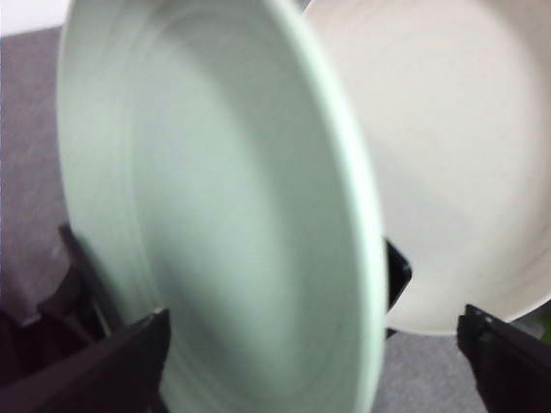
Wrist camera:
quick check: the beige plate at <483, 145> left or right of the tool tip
Right
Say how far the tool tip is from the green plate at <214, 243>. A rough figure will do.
About 5 cm
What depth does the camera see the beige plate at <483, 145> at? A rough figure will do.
About 21 cm
